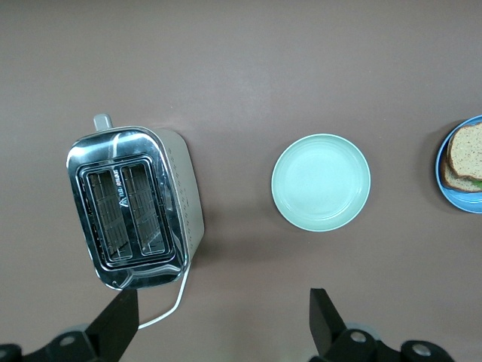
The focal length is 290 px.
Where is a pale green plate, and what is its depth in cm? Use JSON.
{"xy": [321, 182], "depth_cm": 60.0}
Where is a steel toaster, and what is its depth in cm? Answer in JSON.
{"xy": [135, 207], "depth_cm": 44.2}
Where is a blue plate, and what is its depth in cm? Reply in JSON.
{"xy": [461, 202], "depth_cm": 59.6}
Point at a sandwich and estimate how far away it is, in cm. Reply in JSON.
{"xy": [465, 157], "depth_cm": 56.1}
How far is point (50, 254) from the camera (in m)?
0.643
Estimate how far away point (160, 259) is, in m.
0.443
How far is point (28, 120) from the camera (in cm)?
59.7
